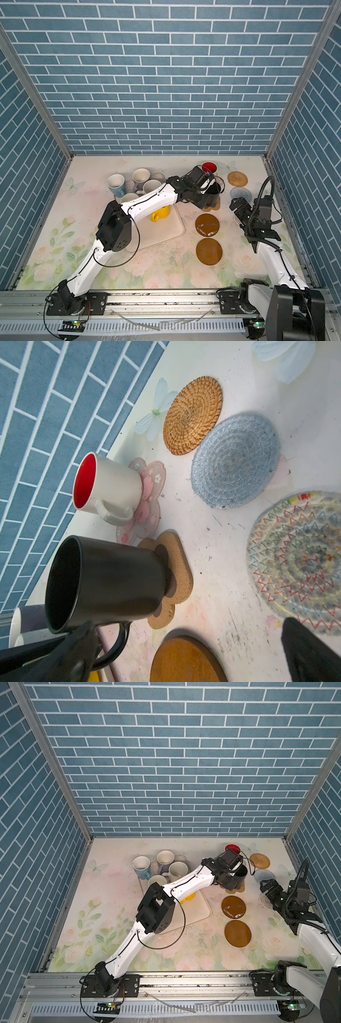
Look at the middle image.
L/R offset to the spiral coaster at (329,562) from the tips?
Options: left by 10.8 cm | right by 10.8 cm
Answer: right by 10.8 cm
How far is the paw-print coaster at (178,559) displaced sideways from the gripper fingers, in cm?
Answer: Left by 1.0 cm.
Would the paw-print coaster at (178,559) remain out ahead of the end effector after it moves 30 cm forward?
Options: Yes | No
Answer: No
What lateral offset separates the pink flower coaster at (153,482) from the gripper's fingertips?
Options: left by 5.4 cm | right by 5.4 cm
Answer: left by 5.4 cm
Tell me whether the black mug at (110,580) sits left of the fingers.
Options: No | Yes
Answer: Yes
